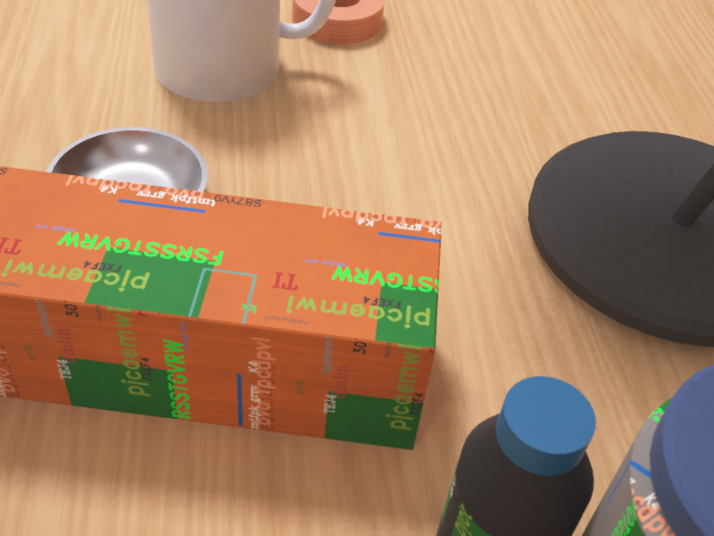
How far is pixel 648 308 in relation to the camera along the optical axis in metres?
0.449

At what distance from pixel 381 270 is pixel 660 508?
0.167m

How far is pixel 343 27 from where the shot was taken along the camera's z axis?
617 millimetres

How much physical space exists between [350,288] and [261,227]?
0.051 meters

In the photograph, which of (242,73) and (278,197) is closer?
(278,197)

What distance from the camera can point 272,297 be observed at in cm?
36.0

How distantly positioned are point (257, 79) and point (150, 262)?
0.236m

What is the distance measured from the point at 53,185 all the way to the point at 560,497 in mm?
254

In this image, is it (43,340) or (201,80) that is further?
(201,80)

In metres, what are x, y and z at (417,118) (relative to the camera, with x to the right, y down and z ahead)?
(0.039, -0.097, 0.573)

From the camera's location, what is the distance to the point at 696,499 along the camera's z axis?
0.739ft

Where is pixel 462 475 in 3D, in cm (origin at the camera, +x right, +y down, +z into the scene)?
(3.7, 7.2, 30.7)

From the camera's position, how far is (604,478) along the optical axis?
0.399m

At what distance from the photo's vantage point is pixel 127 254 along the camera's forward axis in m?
0.370

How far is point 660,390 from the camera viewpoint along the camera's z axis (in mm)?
435

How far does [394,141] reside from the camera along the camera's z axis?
1.820 feet

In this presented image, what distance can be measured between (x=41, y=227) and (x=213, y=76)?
0.689ft

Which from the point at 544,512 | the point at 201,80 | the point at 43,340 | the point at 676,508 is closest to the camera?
the point at 676,508

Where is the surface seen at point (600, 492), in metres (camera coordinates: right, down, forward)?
(0.108, 0.100, 0.393)

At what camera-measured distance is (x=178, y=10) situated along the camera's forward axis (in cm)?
52.5

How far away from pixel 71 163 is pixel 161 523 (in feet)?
0.736

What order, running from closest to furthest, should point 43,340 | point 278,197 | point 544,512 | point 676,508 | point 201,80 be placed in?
point 676,508 → point 544,512 → point 43,340 → point 278,197 → point 201,80
